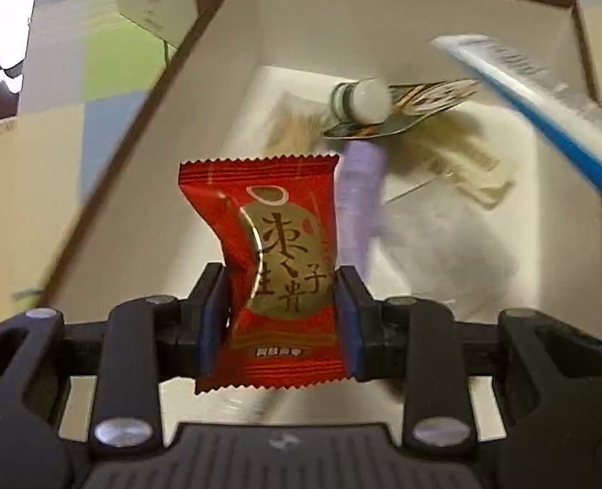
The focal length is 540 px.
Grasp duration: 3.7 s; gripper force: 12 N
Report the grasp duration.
3.7 s
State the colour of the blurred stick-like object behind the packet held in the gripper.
It is light purple.
What's the distance to the surface at (287,318) from the camera position?
5.7 inches
How far does the surface at (342,214) sit from the red snack packet seen at (276,263)?
8.4 inches
Need depth of the surface at (343,294) from the camera.
5.2 inches
depth of the white cap seen at (364,103)
14.2 inches
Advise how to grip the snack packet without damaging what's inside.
Grip its sides gently, without crushing it.
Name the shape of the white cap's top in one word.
Round
